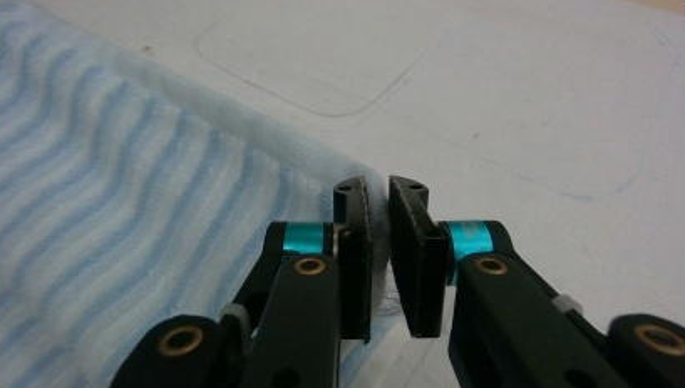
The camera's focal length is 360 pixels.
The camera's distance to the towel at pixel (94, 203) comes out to 16.6 centimetres.
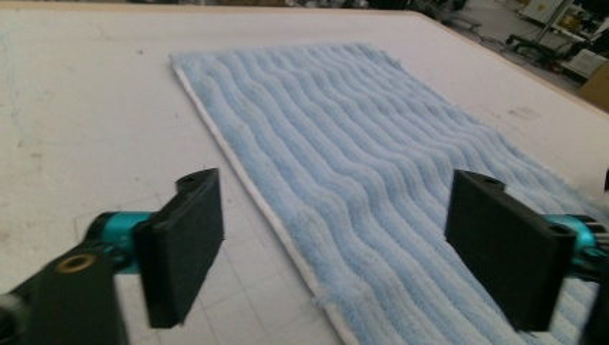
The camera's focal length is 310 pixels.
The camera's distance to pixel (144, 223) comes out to 6.7 centimetres.
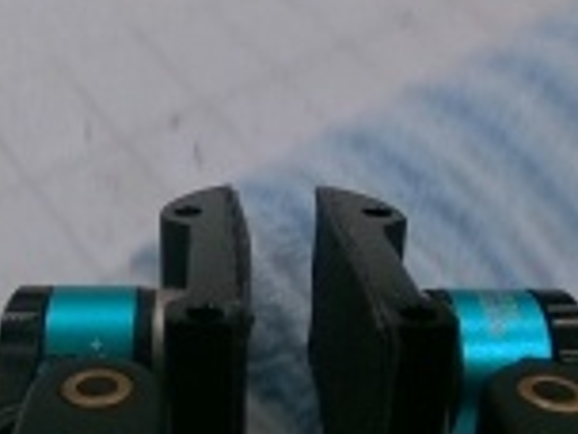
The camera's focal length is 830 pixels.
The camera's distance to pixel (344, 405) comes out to 8.8 centimetres.
